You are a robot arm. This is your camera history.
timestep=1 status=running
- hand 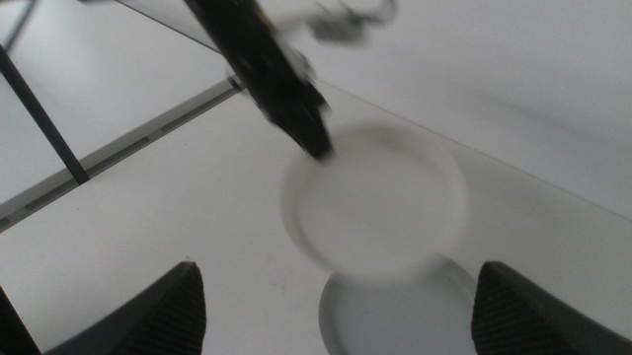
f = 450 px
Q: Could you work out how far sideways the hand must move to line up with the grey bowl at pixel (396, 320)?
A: 83 millimetres right
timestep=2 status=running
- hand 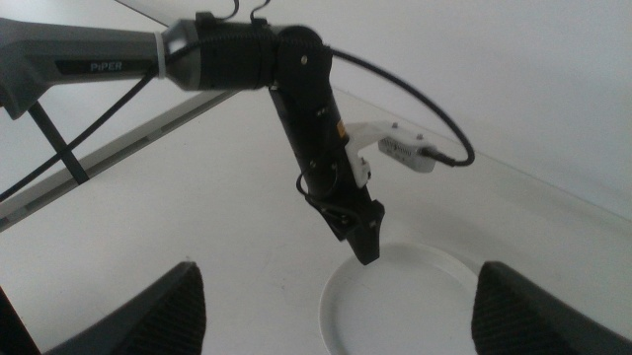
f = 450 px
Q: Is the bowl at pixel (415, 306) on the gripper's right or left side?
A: right
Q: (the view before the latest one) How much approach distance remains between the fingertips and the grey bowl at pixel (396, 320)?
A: ~308 millimetres
